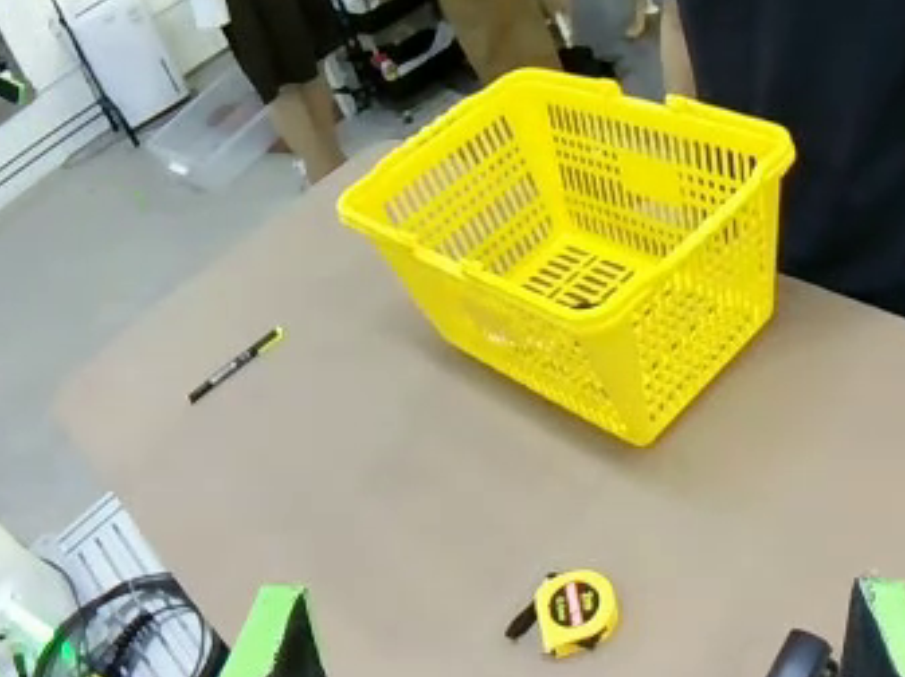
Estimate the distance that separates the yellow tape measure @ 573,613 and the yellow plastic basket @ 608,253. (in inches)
16.7 inches.
